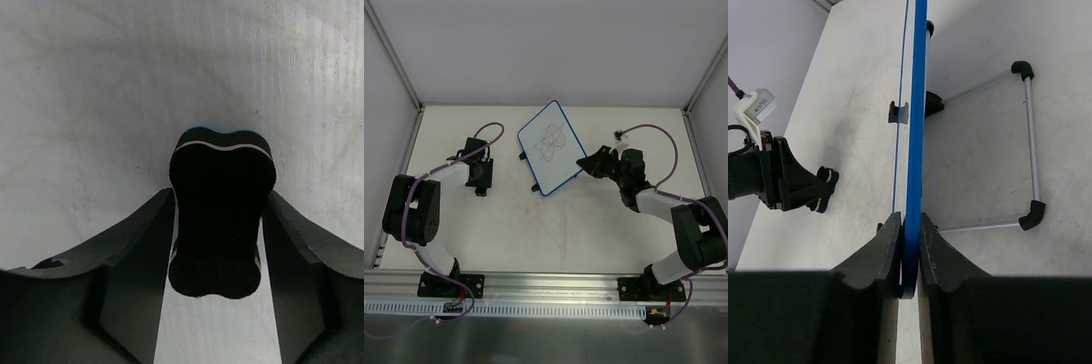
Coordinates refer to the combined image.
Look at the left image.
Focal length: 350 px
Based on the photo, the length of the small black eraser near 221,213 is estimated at 68 millimetres.
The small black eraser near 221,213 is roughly 33 millimetres across.
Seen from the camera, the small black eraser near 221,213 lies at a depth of 134 millimetres.
